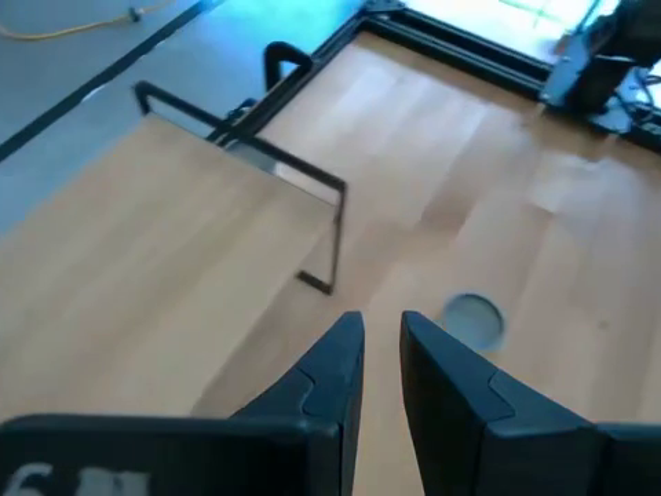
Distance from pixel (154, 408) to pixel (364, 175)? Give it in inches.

15.3 inches

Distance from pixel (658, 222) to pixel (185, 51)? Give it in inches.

80.8 inches

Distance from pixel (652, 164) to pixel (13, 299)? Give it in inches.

29.6 inches

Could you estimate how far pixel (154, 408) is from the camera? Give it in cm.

27.1 centimeters

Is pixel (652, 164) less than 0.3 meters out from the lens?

no

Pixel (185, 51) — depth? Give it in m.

2.064 meters

